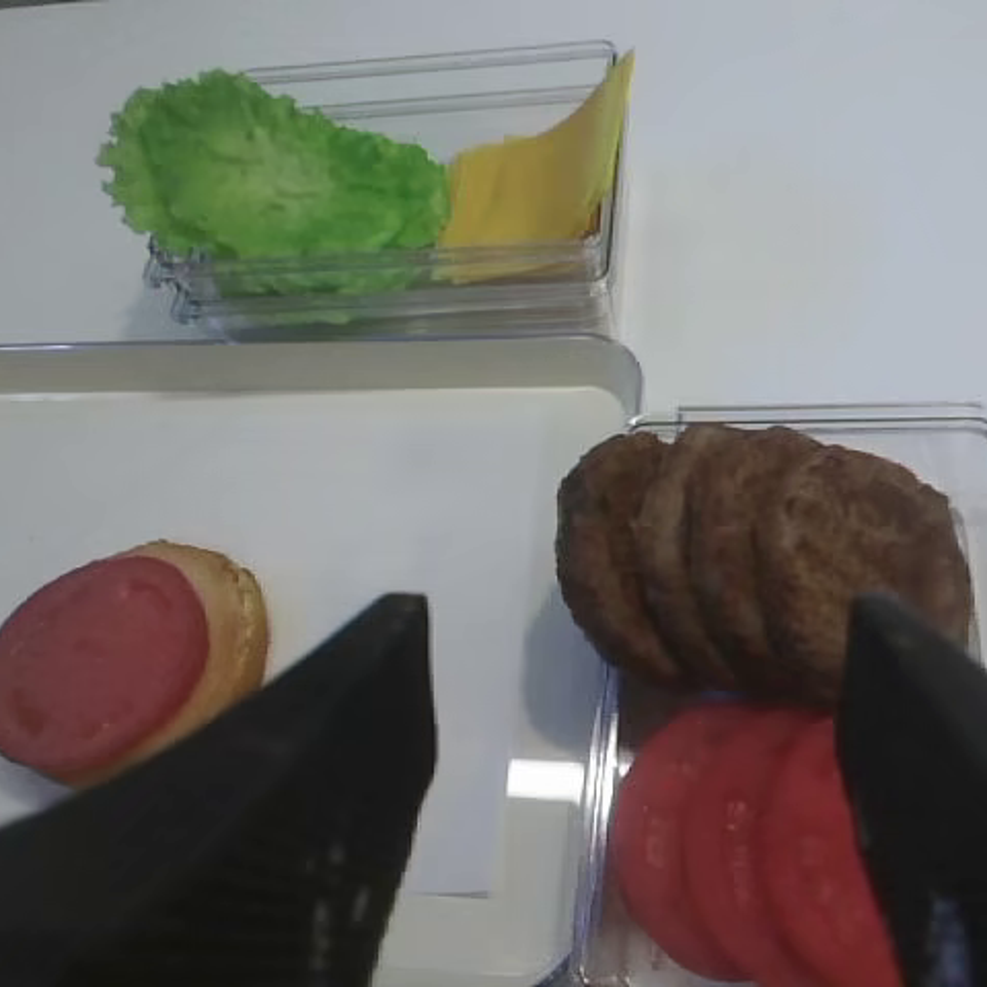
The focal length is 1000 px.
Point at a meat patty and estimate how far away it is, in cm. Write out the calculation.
Location: (601, 494)
Endpoints: (607, 440), (623, 668)
Size in the image = sqrt((623 - 607)^2 + (668 - 440)^2) = 229 px
Actual size ≈ 7.4 cm
Distance = focal length * actual size / size in the image = 1000 * 7.4 / 229 = 32.3 cm
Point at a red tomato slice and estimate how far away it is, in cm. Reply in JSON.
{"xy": [815, 879], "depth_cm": 29.1}
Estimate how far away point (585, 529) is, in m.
0.313
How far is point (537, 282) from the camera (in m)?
0.422
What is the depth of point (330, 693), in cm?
9.1
